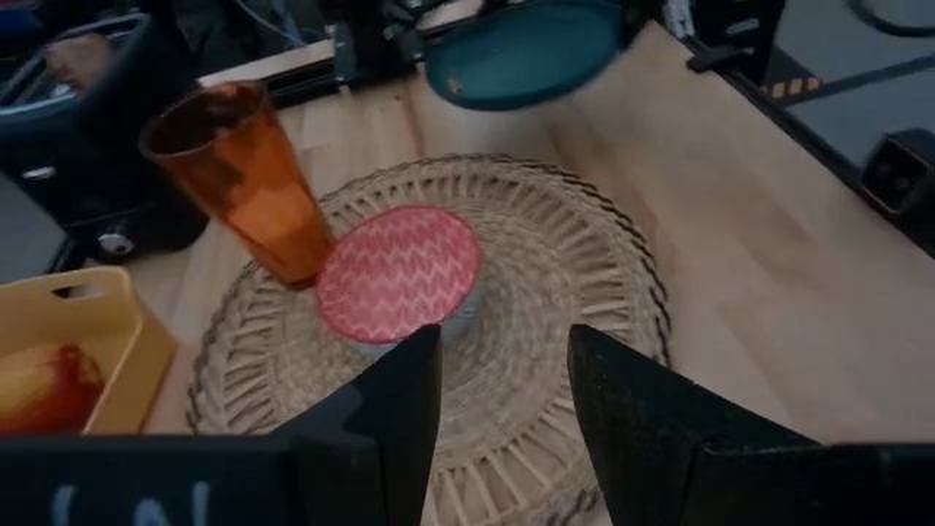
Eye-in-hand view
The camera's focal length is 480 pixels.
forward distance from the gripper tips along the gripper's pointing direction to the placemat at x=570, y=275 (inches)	10.0
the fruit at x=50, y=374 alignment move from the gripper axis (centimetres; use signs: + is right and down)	[-31.9, 13.6]
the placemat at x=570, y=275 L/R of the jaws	right
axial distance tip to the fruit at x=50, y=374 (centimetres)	19.9
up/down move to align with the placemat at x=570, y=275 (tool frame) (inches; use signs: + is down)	3.1
